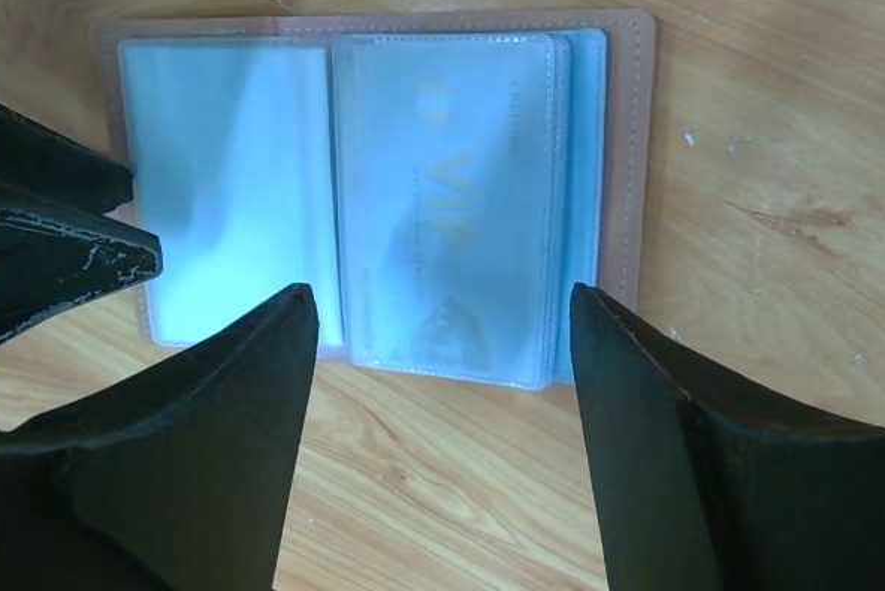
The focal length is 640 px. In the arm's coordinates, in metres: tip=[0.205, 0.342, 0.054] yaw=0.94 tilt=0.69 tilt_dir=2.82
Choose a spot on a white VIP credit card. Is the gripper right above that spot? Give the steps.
White VIP credit card: pixel (450, 100)
Where the gripper would land: (447, 271)
Gap right in the image ≈ 0.001 m
Gap up in the image ≈ 0.046 m
Image right, in the arm's axes = (cos(yaw), sin(yaw)) = (cos(0.94), sin(0.94)) = (0.590, 0.808)
Image up, in the arm's axes = (-sin(yaw), cos(yaw)) = (-0.808, 0.590)
Move = gap right · image right + gap up · image up = 0.001 · (0.590, 0.808) + 0.046 · (-0.808, 0.590) = (-0.037, 0.028) m
Goal = tip + move = (0.205, 0.342) + (-0.037, 0.028) = (0.168, 0.370) m
Length of the move = √((-0.037)² + 0.028²) = 0.046 m
Lined up (within 0.02 m)? 0.046 ≥ 0.02, so no
